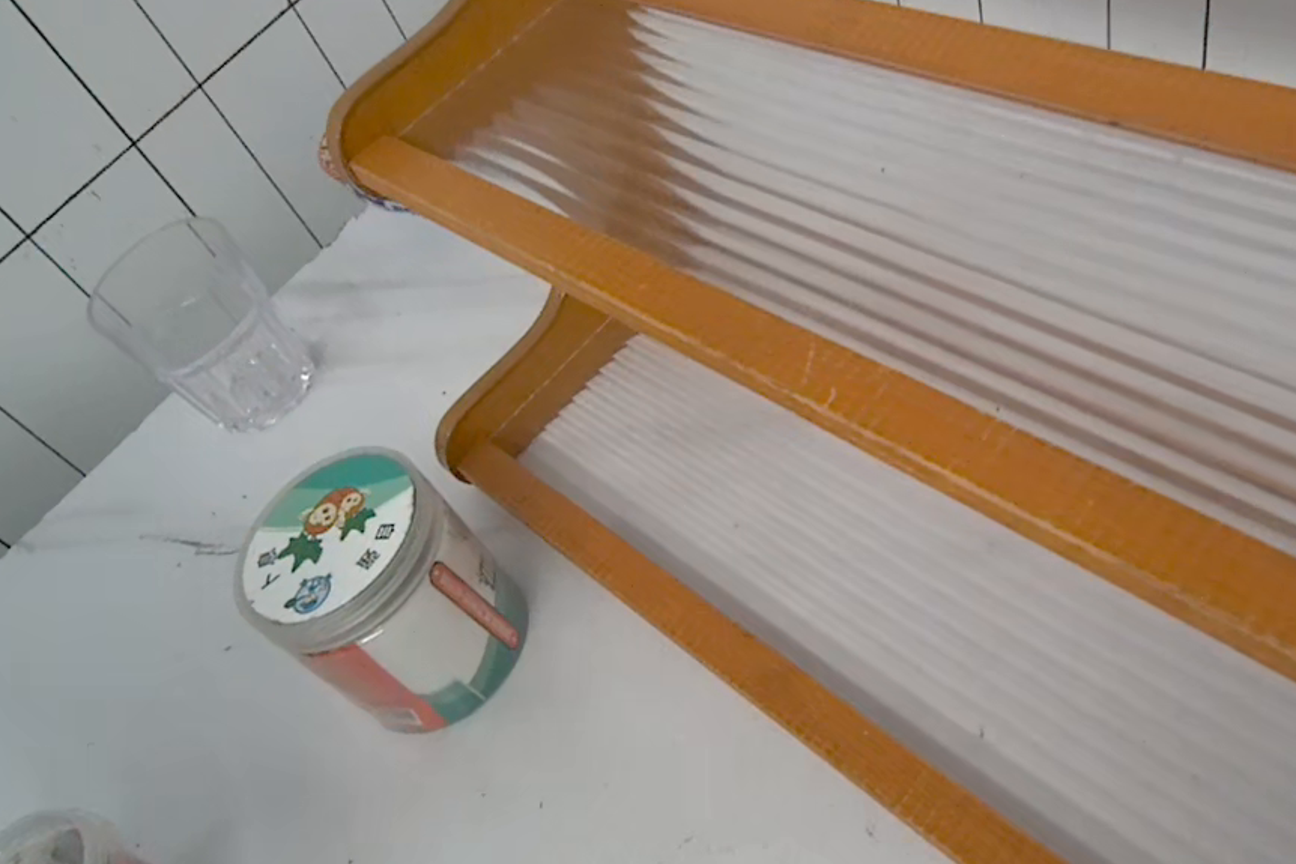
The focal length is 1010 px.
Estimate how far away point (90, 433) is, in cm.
67.6
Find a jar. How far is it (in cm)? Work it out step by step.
Position in the image: (372, 589)
Edge pixels: (281, 491), (482, 704)
Apparent size = sqrt((482 - 281)^2 + (704 - 491)^2) = 293 px
Actual size: about 11.6 cm
Distance = focal length * actual size / apparent size = 1010 * 11.6 / 293 = 40.0 cm
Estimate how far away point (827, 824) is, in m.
0.37
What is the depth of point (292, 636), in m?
0.38
